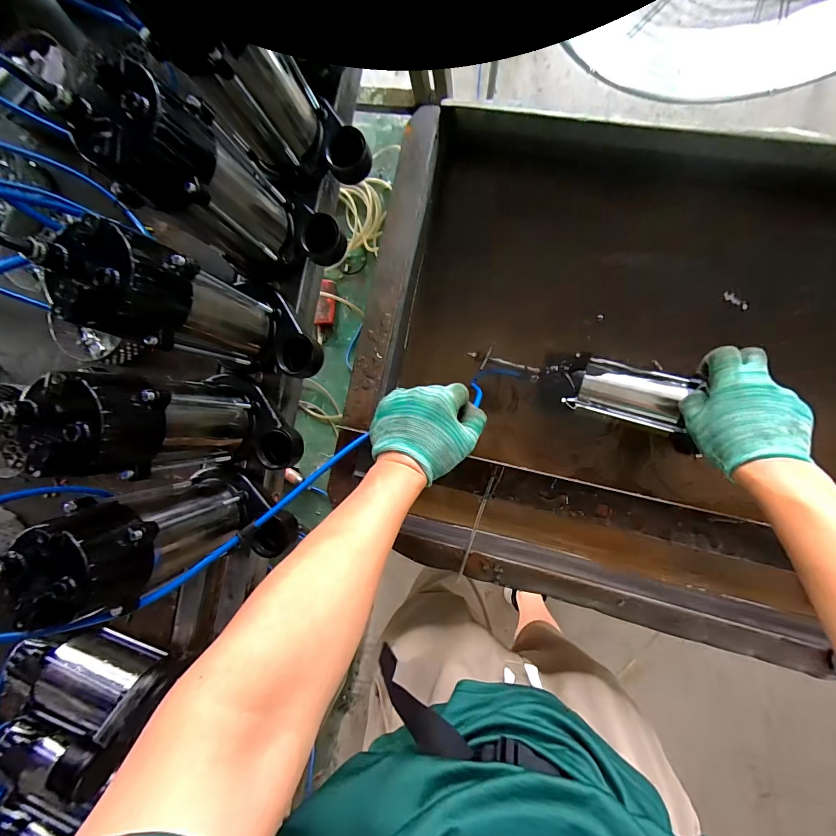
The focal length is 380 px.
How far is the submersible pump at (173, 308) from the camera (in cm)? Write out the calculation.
Endpoints: (24, 244), (321, 367)
Real size ~ 34.7 cm
Apparent size = sqrt((321 - 24)**2 + (367 - 244)**2) = 321 px
Distance from the camera = focal length * real size / apparent size = 380 * 34.7 / 321 = 41.1 cm
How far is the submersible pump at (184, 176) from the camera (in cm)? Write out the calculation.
Endpoints: (85, 46), (328, 265)
Real size ~ 34.5 cm
Apparent size = sqrt((328 - 85)**2 + (265 - 46)**2) = 327 px
Distance from the camera = focal length * real size / apparent size = 380 * 34.5 / 327 = 40.1 cm
